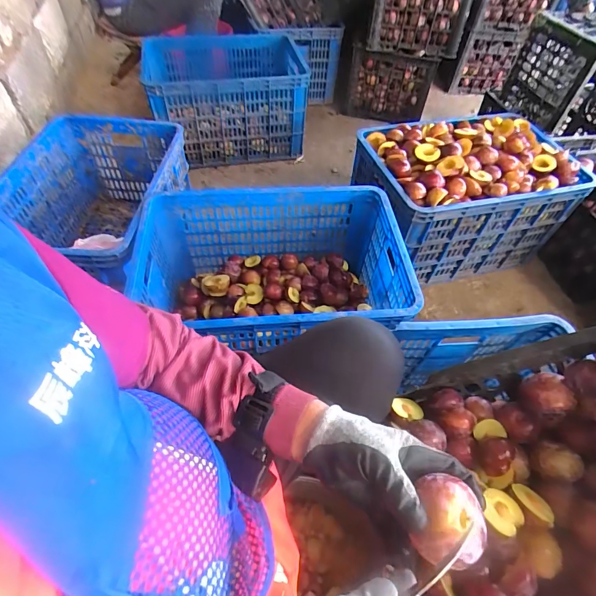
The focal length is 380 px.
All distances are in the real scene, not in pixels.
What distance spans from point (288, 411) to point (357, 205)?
0.647 m

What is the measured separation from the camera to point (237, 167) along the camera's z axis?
140.6 centimetres

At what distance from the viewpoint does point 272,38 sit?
133.1 centimetres

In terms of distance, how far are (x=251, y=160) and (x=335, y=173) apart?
1.055 feet

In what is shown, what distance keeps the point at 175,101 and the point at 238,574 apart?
1.213 metres

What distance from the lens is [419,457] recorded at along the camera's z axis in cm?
34.2

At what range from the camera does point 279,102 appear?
4.133ft

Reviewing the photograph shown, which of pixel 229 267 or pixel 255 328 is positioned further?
pixel 229 267

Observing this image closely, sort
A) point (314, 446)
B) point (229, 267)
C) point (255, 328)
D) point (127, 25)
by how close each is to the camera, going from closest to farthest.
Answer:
point (314, 446) → point (255, 328) → point (229, 267) → point (127, 25)

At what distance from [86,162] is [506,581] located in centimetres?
128.7

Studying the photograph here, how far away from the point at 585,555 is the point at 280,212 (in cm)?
78.4

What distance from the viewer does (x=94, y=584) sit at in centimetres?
19.1

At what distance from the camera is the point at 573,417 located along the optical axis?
466 mm

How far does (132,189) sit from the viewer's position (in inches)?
46.57

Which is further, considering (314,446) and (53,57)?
(53,57)

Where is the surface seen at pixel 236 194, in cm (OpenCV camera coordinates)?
(-13.9, -23.5, 85.9)

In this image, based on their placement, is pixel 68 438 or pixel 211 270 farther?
pixel 211 270

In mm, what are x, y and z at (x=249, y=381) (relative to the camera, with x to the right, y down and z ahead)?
(-48, 82, 371)

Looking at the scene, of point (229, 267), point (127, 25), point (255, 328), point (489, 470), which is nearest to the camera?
point (489, 470)

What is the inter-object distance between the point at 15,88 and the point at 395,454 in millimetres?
1353

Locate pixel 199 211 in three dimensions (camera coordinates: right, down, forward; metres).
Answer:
(-0.228, -0.201, 0.874)

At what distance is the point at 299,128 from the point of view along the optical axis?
136.2 cm

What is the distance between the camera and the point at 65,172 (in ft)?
3.392
